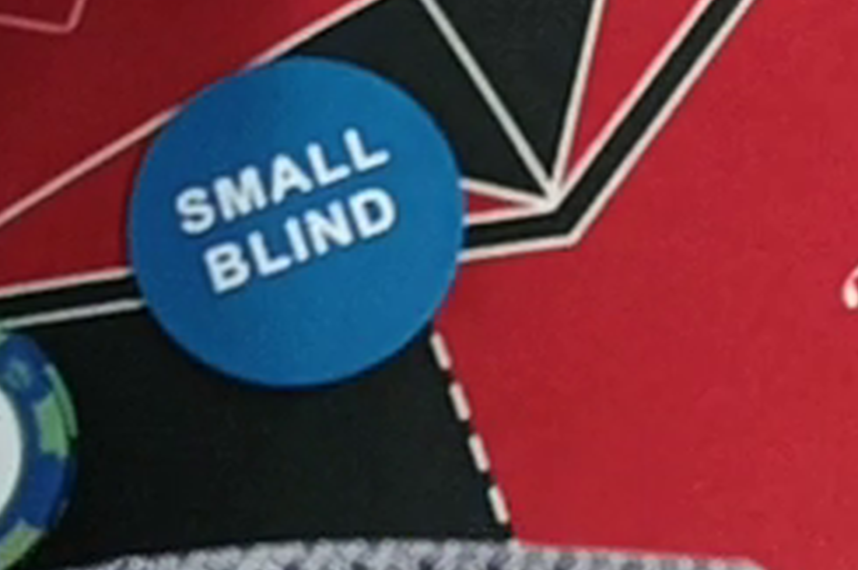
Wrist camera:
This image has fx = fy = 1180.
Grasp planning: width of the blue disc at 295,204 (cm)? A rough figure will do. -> 5cm
